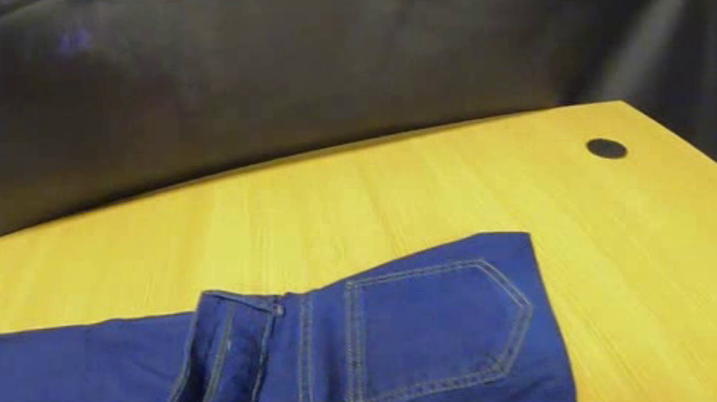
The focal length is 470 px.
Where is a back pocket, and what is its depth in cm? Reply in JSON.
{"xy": [435, 316], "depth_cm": 30.1}
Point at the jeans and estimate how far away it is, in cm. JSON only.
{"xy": [370, 374], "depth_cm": 28.1}
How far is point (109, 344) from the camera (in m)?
0.36
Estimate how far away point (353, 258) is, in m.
0.45
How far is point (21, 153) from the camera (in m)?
0.48
